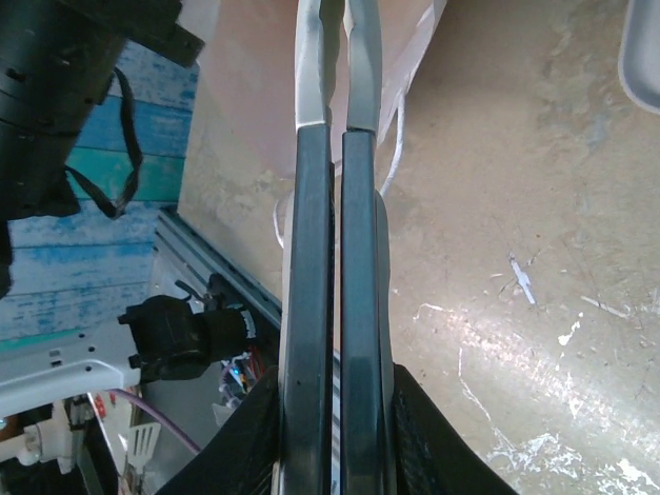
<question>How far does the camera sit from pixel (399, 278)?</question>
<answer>361 mm</answer>
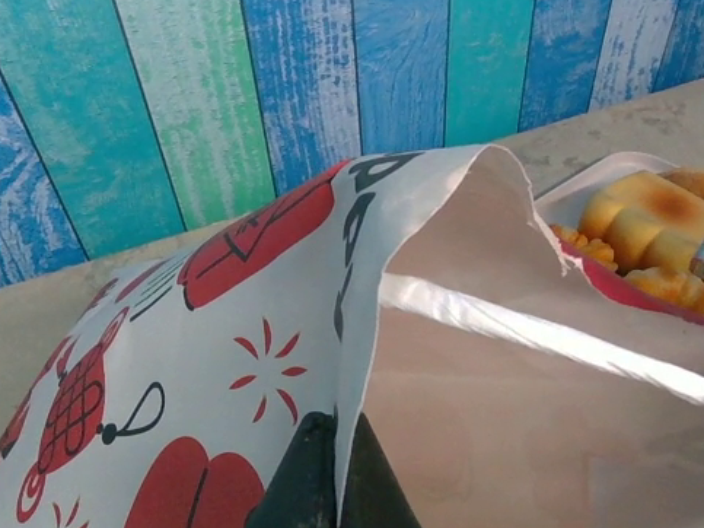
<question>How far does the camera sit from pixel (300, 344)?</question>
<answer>114 mm</answer>
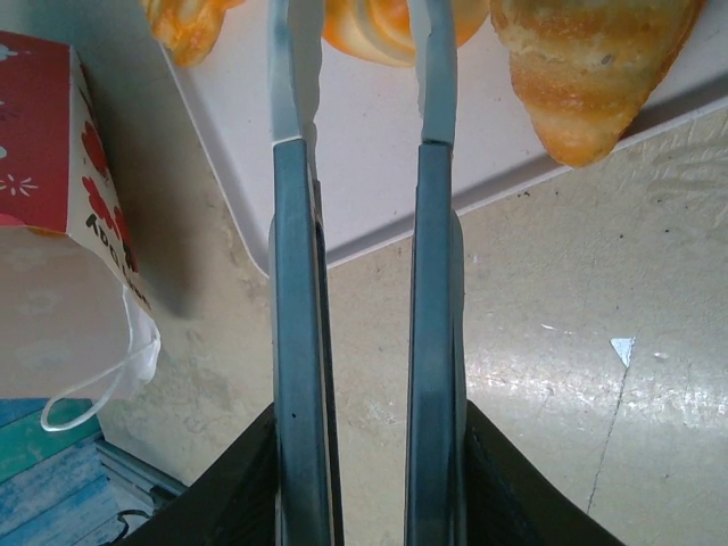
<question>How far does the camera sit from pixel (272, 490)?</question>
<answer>79 mm</answer>
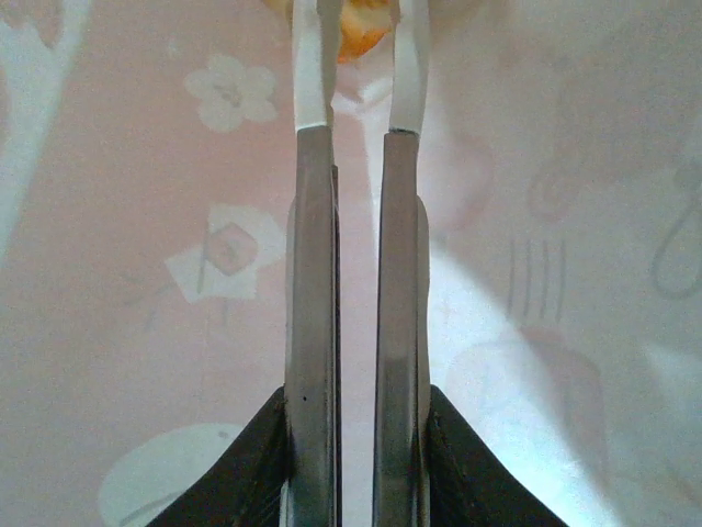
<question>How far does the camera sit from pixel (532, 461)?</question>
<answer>165 mm</answer>
